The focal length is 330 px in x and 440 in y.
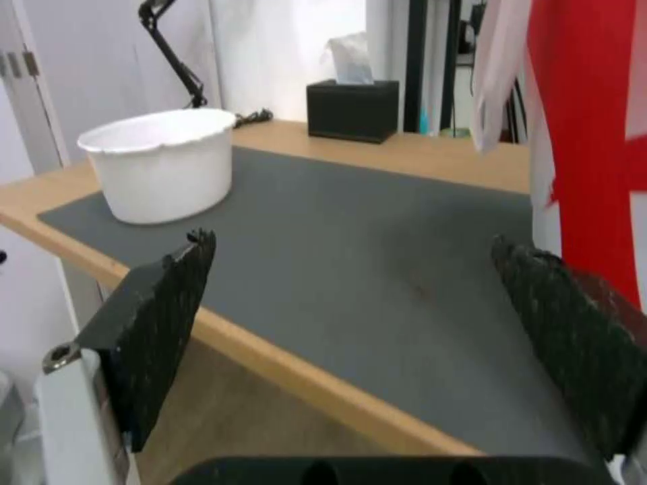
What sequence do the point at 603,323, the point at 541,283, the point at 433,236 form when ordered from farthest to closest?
the point at 433,236 > the point at 541,283 > the point at 603,323

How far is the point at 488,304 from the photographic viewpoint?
0.33m

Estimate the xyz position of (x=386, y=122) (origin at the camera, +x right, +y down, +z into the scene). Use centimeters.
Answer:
(14.6, -21.1, 77.6)

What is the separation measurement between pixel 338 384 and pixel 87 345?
0.743 feet

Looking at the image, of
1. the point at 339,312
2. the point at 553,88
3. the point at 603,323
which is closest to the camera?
the point at 603,323

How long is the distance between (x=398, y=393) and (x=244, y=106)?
1006 mm

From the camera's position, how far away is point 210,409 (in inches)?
47.66

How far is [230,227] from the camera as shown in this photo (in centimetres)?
47.8

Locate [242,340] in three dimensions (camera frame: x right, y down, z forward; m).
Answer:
(-0.079, 0.071, 0.315)

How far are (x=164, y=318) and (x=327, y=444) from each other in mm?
1113

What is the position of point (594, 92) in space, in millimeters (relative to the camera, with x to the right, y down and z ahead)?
(151, -62, 182)

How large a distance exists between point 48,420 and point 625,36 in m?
0.25

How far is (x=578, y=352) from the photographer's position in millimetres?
87

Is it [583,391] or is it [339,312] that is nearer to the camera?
[583,391]

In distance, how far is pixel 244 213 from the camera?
511 mm

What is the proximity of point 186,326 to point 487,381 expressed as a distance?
9.74 inches

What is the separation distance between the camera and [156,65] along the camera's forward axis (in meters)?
1.19

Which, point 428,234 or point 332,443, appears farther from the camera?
point 332,443

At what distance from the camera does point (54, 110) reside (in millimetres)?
971

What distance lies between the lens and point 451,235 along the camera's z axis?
0.43 m

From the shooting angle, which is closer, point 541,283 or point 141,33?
point 541,283

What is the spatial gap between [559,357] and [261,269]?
1.091 ft

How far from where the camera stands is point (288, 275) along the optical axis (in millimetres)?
384
